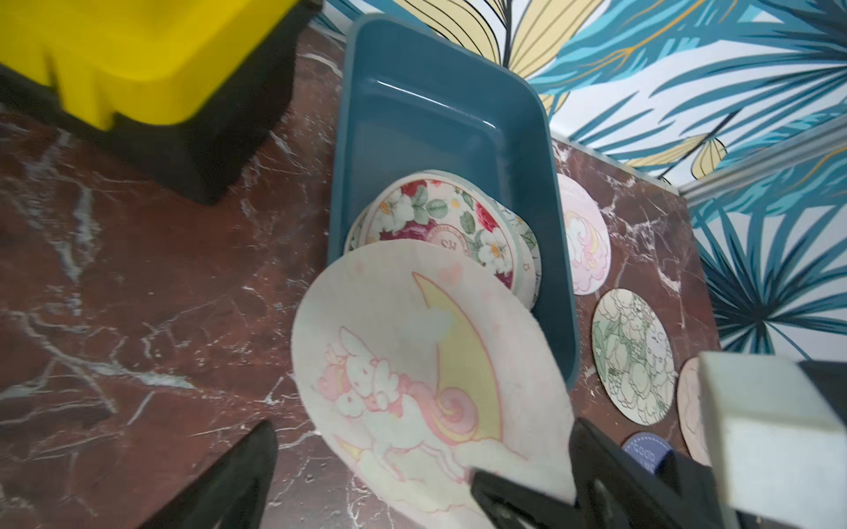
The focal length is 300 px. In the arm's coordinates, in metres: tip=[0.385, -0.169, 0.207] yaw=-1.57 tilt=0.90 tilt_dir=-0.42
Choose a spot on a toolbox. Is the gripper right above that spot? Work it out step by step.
Toolbox: at (137, 60)
Where the gripper would land: (354, 405)
Offset right in the picture: about -0.110 m
Offset up in the picture: about 0.127 m
Picture right, in the arm's axes = (cos(yaw), sin(yaw)) = (cos(-1.57), sin(-1.57)) = (0.001, -1.000)
Picture up, in the arm's axes = (-sin(yaw), cos(yaw)) = (1.000, 0.001)
Move = offset right * picture right + offset up * picture up = -0.110 * (0.001, -1.000) + 0.127 * (1.000, 0.001) = (0.127, 0.110) m
Target = tip + move = (0.385, -0.169) + (0.127, 0.110) = (0.512, -0.059) m
Distance to move = sqrt(0.127^2 + 0.110^2) = 0.168 m
Lined up (within 0.02 m)? 0.168 >= 0.02, so no
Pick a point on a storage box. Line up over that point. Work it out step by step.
Storage box: at (436, 105)
Where the gripper would land: (354, 405)
Offset right in the picture: about 0.105 m
Offset up in the picture: about 0.320 m
Picture right, in the arm's axes = (cos(yaw), sin(yaw)) = (cos(-1.57), sin(-1.57)) = (0.001, -1.000)
Picture up, in the arm's axes = (-sin(yaw), cos(yaw)) = (1.000, 0.001)
Move = offset right * picture right + offset up * picture up = 0.105 * (0.001, -1.000) + 0.320 * (1.000, 0.001) = (0.320, -0.105) m
Target = tip + move = (0.385, -0.169) + (0.320, -0.105) = (0.705, -0.274) m
Distance to move = sqrt(0.320^2 + (-0.105)^2) = 0.337 m
Lined up before the move (within 0.02 m)? 0.337 >= 0.02, so no
